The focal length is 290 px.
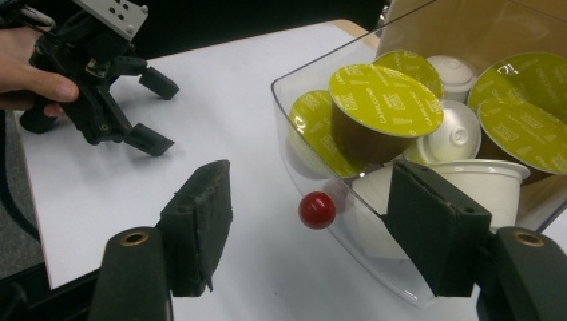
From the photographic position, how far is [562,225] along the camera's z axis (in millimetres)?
290

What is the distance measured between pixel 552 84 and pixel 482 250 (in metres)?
0.15

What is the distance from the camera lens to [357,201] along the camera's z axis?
0.11 m

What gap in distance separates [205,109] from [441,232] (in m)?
0.32

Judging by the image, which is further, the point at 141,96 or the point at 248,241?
the point at 141,96

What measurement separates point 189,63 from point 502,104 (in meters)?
0.37

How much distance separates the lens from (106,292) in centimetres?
5.1

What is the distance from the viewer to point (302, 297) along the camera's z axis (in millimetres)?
219

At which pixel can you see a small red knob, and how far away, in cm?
(317,209), 12.7 cm

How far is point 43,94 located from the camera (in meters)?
0.23

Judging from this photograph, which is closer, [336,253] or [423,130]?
[423,130]

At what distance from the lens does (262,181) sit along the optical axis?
0.29m

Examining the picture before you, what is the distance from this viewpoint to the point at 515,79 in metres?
0.16

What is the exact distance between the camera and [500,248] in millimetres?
62

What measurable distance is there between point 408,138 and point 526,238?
0.06 metres

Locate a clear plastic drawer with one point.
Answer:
[292,163]

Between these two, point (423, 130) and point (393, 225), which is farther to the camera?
point (423, 130)

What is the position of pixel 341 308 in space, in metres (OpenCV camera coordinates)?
(0.044, 0.111, 0.217)

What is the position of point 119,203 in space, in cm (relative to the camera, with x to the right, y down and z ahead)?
(-14.2, 3.8, 25.2)
